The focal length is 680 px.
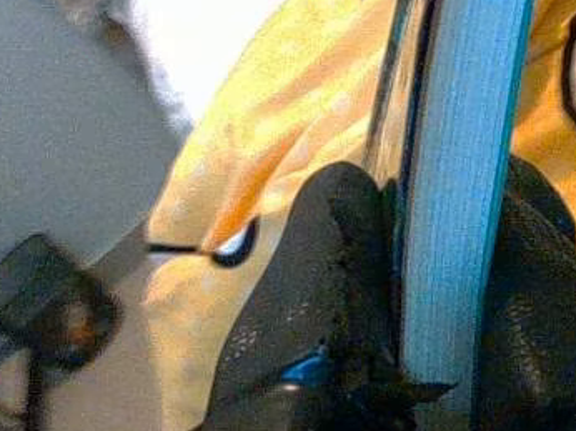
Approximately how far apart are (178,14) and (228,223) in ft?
1.97

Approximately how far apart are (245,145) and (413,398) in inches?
10.57

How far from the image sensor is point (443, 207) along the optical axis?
0.06 m

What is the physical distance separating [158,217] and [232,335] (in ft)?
0.99

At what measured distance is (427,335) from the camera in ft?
0.22

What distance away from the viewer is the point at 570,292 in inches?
2.49

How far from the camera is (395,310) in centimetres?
6.8

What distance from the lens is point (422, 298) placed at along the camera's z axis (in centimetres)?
6.6

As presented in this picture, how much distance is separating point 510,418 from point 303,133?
0.803 ft

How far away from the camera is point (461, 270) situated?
0.212 ft

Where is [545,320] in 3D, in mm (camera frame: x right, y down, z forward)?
(24, 10, 61)

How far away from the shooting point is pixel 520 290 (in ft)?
0.21

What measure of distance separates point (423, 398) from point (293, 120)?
10.09 inches

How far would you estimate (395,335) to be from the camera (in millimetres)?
68

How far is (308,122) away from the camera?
0.994 feet

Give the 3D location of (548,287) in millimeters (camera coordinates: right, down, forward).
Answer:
(25, 7, 64)

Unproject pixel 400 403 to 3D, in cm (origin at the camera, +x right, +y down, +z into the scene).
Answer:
(1.0, 1.7, 6.2)
